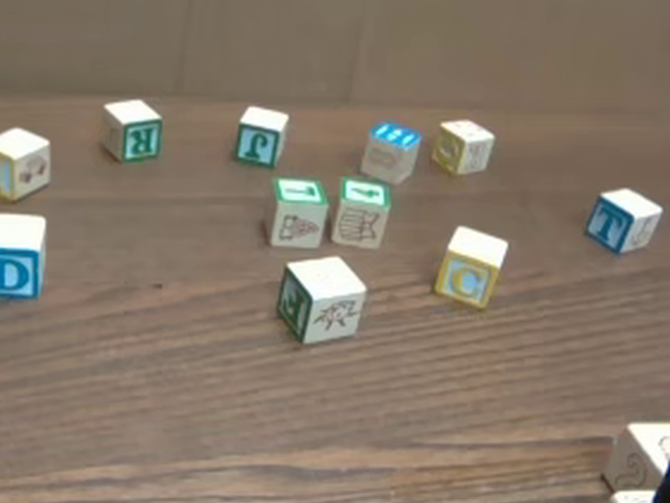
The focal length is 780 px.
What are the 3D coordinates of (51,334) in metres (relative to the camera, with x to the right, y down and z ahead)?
(-0.133, 0.039, 0.352)

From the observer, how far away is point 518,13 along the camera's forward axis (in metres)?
0.690

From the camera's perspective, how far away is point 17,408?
311mm

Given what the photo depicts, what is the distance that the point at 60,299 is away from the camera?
37.5 cm

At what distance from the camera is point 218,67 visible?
2.040 ft

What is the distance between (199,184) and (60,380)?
0.662 feet

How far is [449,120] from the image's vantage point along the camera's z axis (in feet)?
2.274

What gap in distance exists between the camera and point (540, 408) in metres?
0.386

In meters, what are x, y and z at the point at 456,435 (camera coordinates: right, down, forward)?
(0.052, 0.081, 0.357)

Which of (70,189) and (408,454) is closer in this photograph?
(408,454)

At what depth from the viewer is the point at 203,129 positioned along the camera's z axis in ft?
1.886

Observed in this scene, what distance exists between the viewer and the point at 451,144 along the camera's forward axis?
58.7 cm

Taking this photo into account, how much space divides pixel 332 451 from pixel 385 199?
7.09 inches

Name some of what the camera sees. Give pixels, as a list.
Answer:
- toy block [649, 466]

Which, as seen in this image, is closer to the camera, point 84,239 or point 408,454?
point 408,454

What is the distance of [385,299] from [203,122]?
235 mm

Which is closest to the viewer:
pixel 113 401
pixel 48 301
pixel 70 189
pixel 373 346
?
pixel 113 401

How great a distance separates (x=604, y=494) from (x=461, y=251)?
0.144 m
